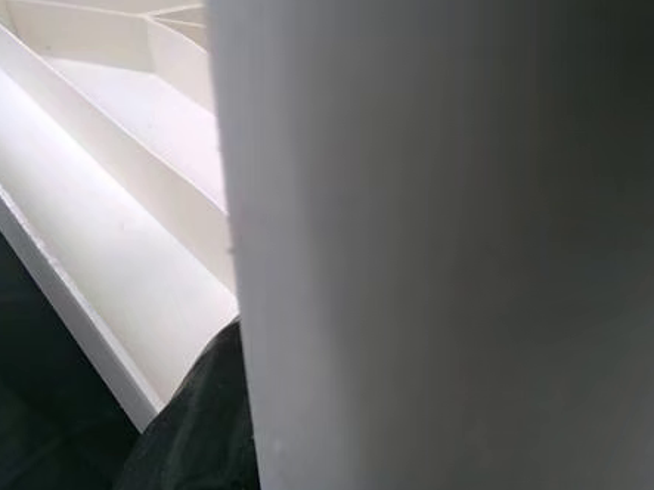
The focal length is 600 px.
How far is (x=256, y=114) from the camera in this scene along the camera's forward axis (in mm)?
56

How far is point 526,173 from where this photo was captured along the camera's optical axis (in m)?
0.046

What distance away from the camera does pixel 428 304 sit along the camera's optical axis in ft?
0.176

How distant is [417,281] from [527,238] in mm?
10

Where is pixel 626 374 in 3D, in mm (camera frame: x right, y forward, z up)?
(27, 52, -12)

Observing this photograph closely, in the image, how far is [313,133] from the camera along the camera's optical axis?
5.2cm

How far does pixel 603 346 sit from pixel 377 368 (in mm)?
21

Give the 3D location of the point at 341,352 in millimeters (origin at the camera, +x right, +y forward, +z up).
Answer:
(2, 59, -11)

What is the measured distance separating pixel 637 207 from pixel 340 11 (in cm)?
2.8

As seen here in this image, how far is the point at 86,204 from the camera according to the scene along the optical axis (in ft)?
0.773

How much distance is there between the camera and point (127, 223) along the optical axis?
0.227m

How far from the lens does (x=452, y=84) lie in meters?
0.046

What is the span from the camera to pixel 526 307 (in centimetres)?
5.1

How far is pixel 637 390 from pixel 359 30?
40 mm

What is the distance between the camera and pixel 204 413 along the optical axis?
0.217 ft

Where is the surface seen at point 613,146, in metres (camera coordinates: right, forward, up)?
(0.021, 0.043, 0.007)

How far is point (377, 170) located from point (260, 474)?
0.034 meters

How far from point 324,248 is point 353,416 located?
1.8cm
